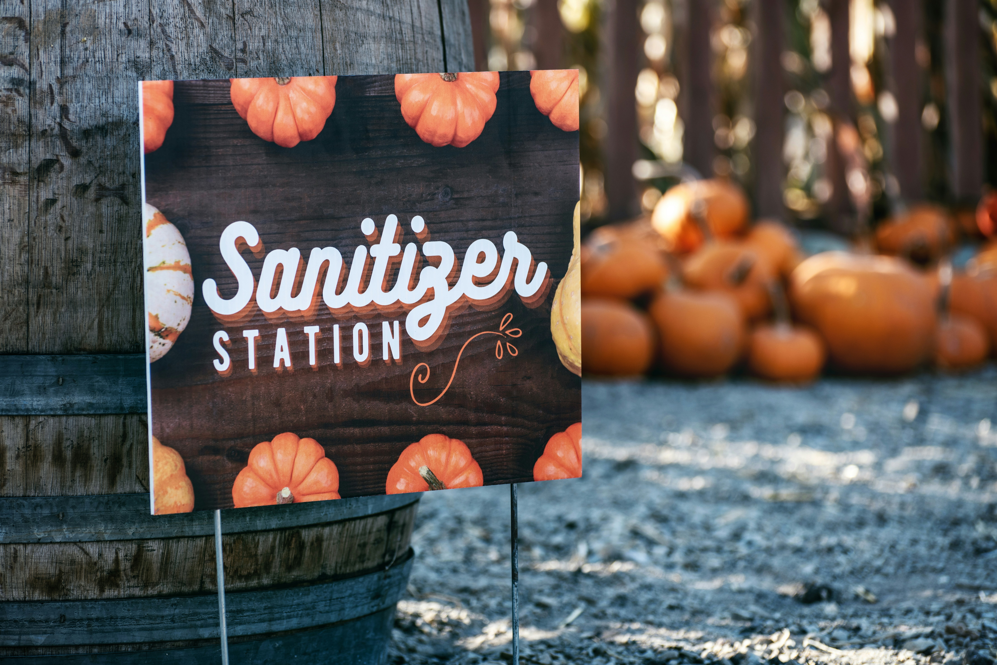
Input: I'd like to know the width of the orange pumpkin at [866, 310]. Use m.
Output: 0.38 m
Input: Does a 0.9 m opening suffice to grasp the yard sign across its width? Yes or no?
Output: yes
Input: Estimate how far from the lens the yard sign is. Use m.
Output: 1.08 m
